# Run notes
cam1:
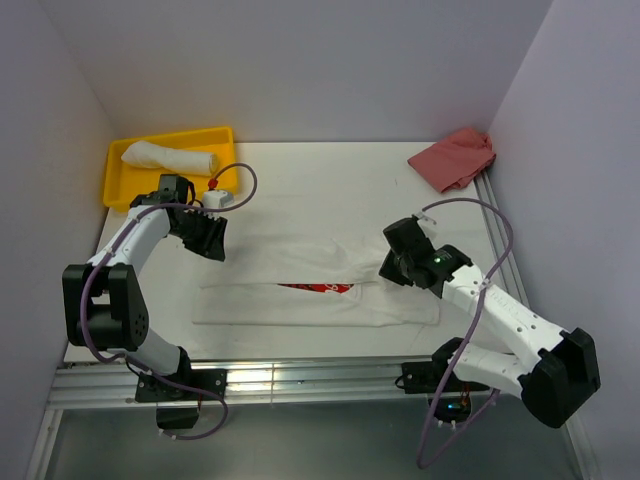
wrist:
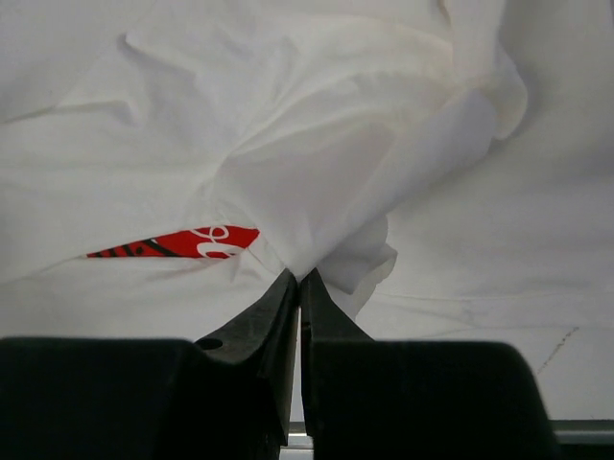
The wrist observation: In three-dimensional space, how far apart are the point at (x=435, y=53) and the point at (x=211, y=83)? 13.4 cm
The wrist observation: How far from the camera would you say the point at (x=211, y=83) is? 23.6 cm
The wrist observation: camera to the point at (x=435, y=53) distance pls 19.0 cm
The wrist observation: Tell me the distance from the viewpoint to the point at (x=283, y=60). 21.7 cm
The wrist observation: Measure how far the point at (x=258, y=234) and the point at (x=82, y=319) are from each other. 23.4 cm
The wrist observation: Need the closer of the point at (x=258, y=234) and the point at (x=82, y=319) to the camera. the point at (x=258, y=234)
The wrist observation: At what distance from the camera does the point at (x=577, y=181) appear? 19.1 cm
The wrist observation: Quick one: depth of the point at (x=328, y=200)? 16.8 cm
